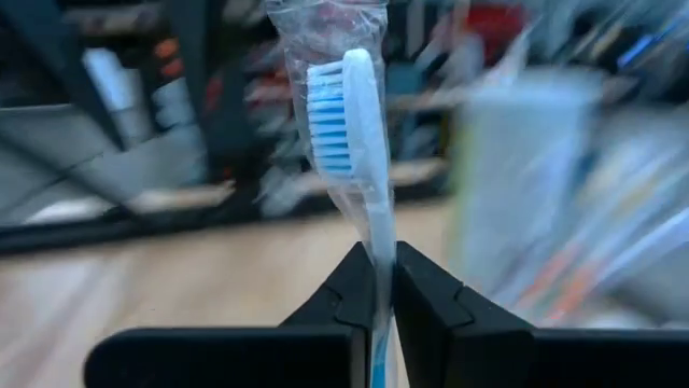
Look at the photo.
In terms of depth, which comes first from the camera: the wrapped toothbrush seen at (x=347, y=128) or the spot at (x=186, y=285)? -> The wrapped toothbrush seen at (x=347, y=128), I think.
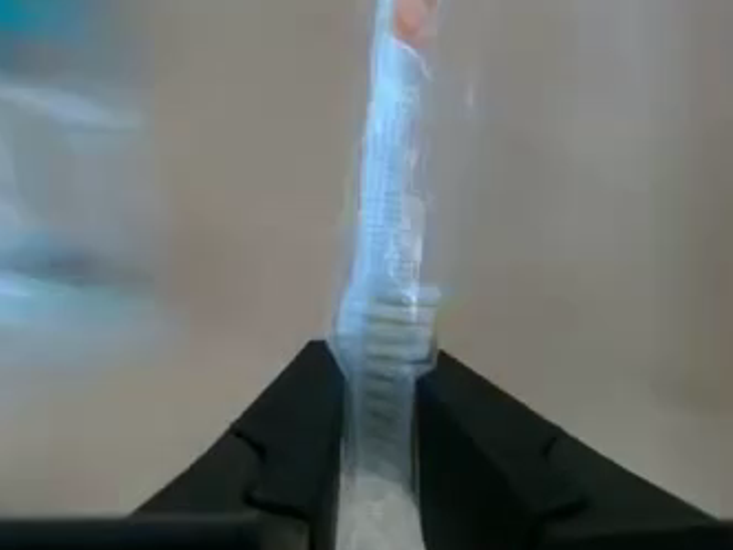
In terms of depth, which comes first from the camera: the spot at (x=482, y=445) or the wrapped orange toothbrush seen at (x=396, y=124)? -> The spot at (x=482, y=445), I think.
